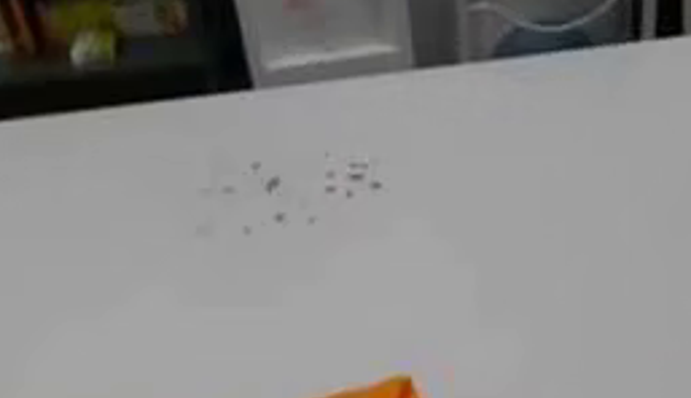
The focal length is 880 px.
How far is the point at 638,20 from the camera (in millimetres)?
1666

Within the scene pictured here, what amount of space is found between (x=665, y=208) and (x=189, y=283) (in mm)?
270

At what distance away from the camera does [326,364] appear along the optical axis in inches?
16.52

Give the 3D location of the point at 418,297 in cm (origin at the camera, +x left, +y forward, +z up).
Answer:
(-3.8, 45.2, -5.1)

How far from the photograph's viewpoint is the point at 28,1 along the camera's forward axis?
1908mm

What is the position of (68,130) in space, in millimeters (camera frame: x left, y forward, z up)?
(214, 700, 52)

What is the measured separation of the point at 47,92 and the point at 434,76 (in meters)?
1.397

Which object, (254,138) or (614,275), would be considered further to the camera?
(254,138)

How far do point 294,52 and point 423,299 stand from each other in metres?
1.217

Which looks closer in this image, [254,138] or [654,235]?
[654,235]

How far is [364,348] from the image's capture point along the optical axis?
0.425 m

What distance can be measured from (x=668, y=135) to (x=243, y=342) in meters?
0.298

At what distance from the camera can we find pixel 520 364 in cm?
39.9

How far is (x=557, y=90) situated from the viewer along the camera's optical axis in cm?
62.8

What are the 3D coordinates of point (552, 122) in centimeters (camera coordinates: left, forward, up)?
(-13.8, 58.7, 5.0)

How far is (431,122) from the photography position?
614 mm

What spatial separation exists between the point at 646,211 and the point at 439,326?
0.475 ft

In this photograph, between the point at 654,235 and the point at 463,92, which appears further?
the point at 463,92

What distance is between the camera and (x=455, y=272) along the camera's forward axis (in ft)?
1.526

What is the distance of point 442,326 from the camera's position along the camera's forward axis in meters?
0.430
